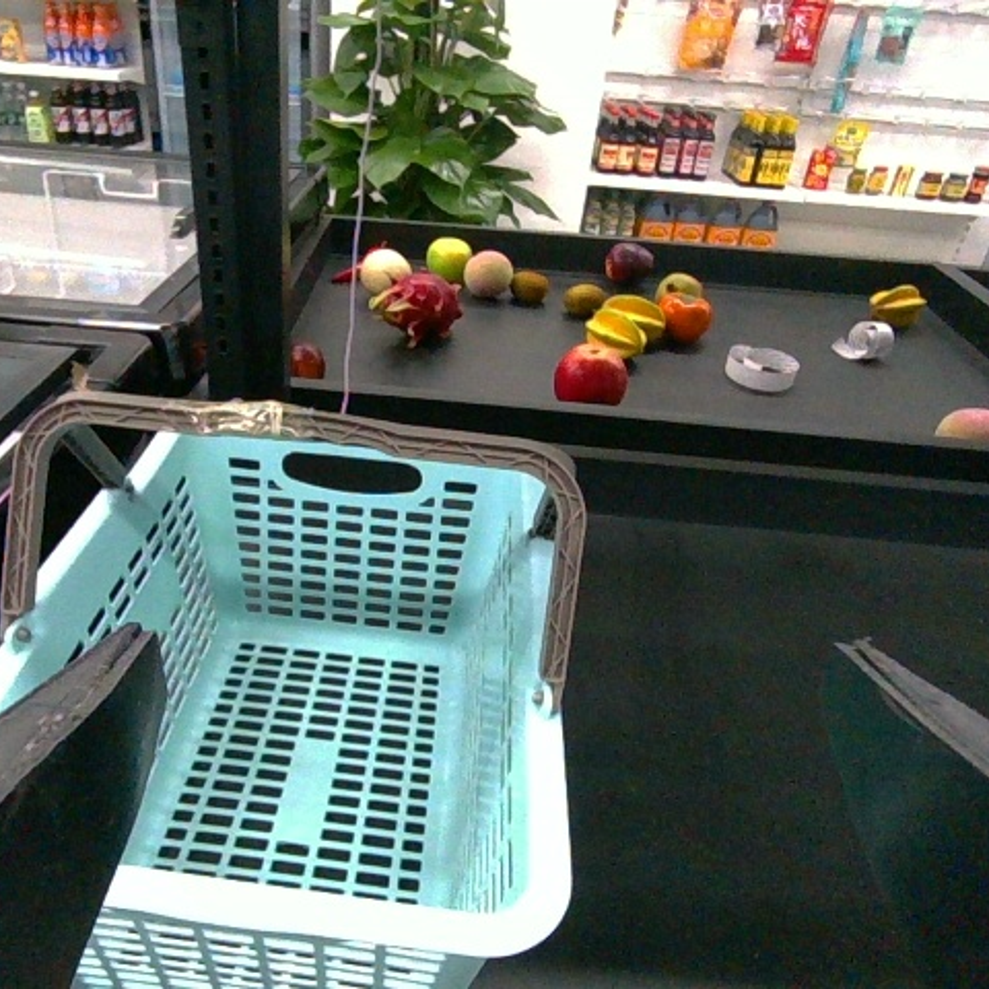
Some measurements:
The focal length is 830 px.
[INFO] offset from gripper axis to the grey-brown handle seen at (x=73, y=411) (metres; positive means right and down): [-0.181, 0.097]
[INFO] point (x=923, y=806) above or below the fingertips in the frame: below
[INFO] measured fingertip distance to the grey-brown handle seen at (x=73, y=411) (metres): 0.370
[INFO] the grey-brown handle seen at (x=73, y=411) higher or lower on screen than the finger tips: higher
